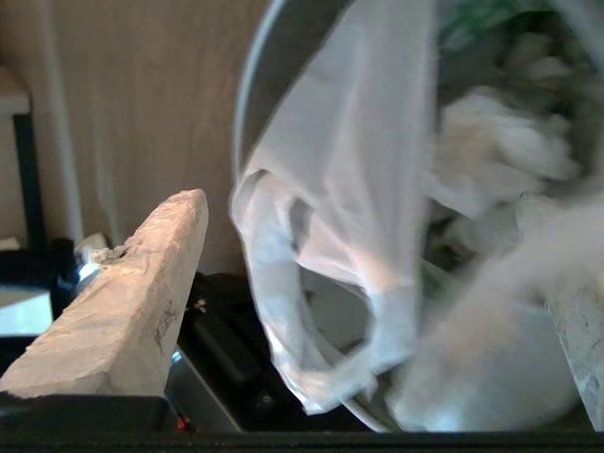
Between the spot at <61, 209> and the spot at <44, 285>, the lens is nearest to the spot at <44, 285>.
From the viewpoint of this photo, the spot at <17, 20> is 5.0 ft away.
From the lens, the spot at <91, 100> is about 3.8 ft away.
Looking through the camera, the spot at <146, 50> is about 2.9 ft away.
